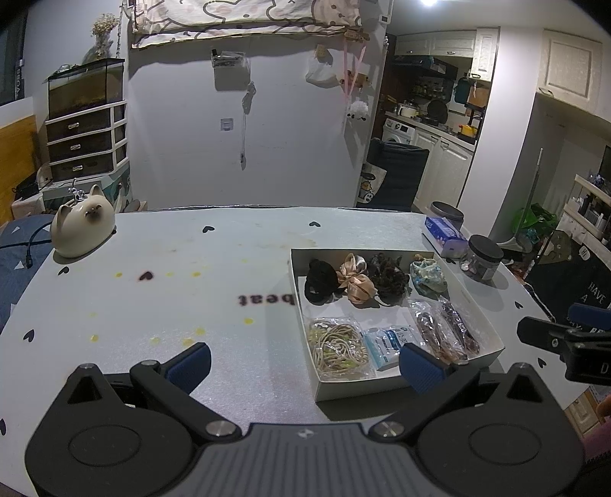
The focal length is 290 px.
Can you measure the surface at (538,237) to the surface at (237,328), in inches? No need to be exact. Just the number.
80

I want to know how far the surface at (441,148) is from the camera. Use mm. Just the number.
2110

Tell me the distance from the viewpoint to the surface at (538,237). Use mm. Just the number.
1447

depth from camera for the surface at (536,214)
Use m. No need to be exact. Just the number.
1.43

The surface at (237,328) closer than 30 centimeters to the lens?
No

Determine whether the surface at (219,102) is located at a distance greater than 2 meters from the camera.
No

